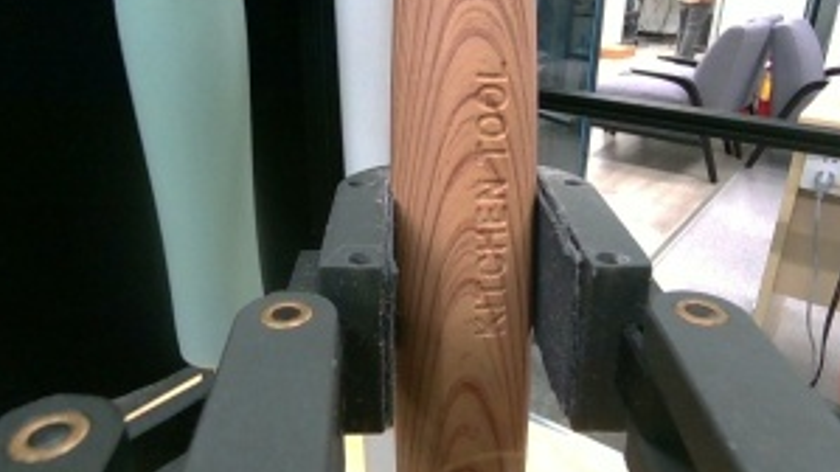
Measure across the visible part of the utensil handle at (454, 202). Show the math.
Actual size: about 2.1 cm
Endpoints: (394, 202), (532, 202)
Apparent size = 532 - 394 = 138 px
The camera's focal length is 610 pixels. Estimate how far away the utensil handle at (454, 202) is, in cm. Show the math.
Distance from the camera = focal length * actual size / apparent size = 610 * 2.1 / 138 = 9.3 cm
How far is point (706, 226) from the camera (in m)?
2.549
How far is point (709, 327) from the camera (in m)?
0.070
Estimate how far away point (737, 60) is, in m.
2.970
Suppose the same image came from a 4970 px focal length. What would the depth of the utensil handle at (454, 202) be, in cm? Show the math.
Distance from the camera = focal length * actual size / apparent size = 4970 * 2.1 / 138 = 75.6 cm
